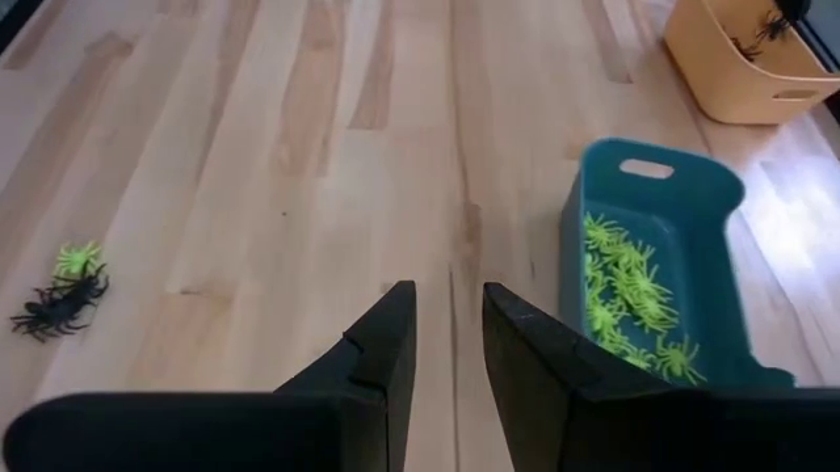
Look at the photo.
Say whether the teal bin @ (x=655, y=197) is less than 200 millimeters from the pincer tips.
Nope
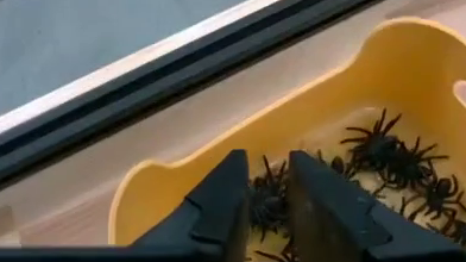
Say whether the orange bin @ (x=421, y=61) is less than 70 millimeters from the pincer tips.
Nope
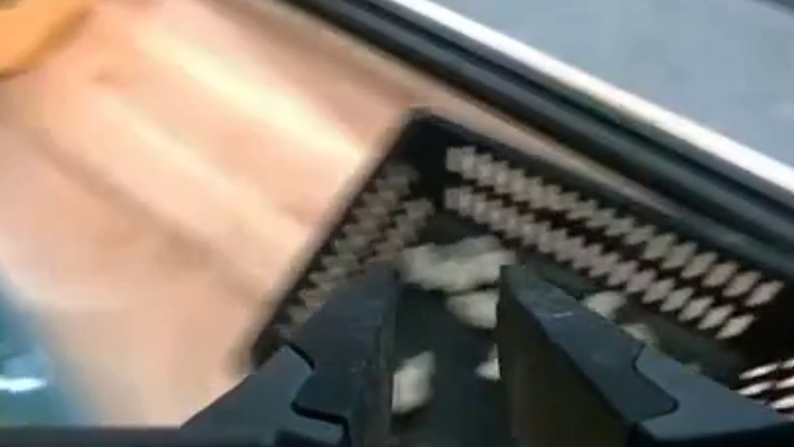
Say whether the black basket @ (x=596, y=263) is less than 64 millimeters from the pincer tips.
Nope
